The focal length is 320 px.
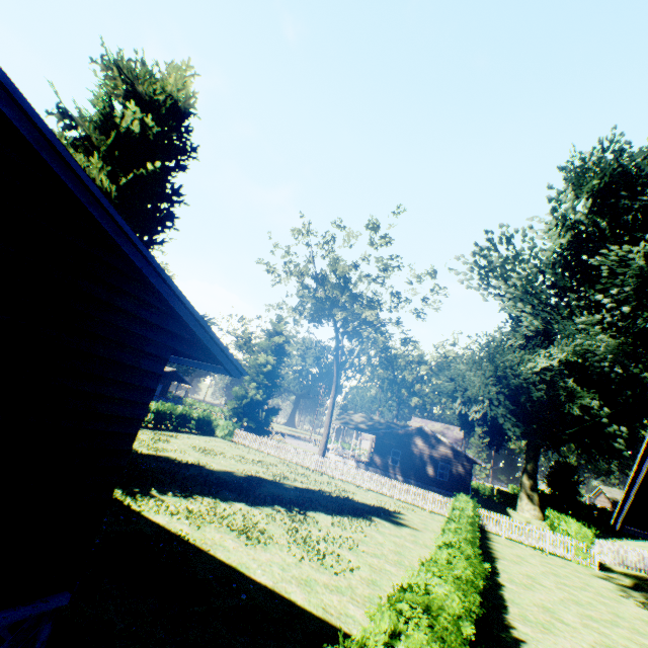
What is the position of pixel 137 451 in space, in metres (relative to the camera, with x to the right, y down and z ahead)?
(-10.32, 7.02, 17.91)

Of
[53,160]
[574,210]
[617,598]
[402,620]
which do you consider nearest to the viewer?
[53,160]

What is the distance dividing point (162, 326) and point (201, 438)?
27995 millimetres

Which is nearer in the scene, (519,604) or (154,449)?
(519,604)

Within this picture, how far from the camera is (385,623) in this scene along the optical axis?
411 centimetres

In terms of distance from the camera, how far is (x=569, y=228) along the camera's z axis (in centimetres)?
1355

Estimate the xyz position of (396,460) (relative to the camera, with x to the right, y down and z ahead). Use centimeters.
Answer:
(992, 1865, 4438)

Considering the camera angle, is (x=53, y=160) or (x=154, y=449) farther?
(x=154, y=449)

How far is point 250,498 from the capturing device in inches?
589

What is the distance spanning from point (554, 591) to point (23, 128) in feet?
68.8

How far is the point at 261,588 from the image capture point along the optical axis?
775 centimetres

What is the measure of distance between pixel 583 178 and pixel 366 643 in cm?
1538

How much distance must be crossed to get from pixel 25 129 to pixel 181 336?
3185 mm

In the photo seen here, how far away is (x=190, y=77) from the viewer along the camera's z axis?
1666 centimetres

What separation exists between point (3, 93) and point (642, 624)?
2276cm

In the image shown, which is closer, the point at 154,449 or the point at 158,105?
the point at 158,105

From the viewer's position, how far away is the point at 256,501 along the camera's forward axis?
14742 millimetres

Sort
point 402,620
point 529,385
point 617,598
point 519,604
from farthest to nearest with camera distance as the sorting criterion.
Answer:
point 529,385 > point 617,598 > point 519,604 > point 402,620

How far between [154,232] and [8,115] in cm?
1491

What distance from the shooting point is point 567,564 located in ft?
64.1

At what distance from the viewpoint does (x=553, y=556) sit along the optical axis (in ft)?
68.1

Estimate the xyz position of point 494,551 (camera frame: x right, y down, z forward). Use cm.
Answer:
(936, 1247, 1778)

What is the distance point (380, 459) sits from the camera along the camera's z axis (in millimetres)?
35844
